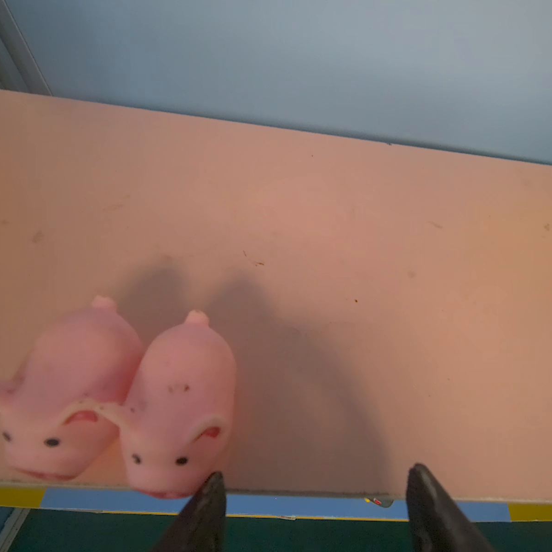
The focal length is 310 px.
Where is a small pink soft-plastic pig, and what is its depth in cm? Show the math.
Pixel: (83, 359)
Endpoints: (34, 345), (107, 446)
Apparent span = √((107 − 34)² + (446 − 345)²) = 125 px
True span ≈ 3.5 cm
Depth = focal length × true span ÷ apparent span = 310 × 3.5 ÷ 125 = 8.7 cm
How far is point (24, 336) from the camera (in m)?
0.117
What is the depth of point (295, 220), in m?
0.165
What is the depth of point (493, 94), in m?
0.276
